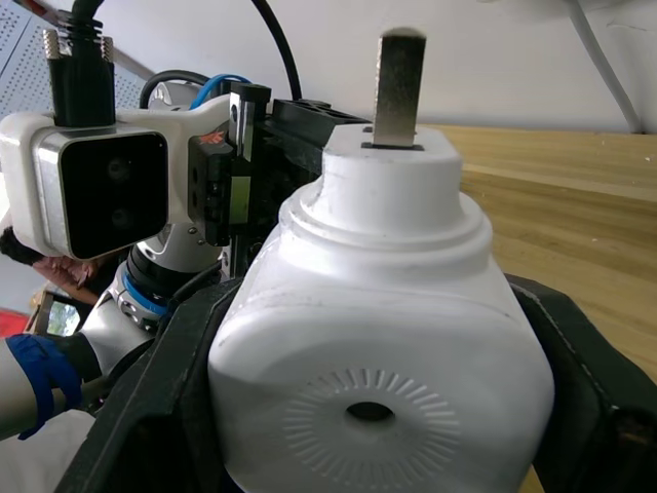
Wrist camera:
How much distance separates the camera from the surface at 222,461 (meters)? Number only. 0.073
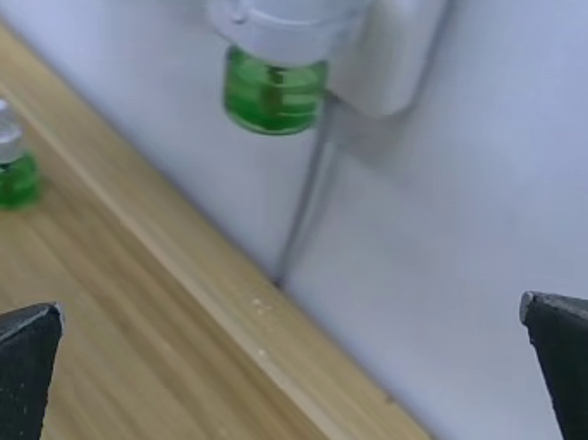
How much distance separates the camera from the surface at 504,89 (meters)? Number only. 0.303
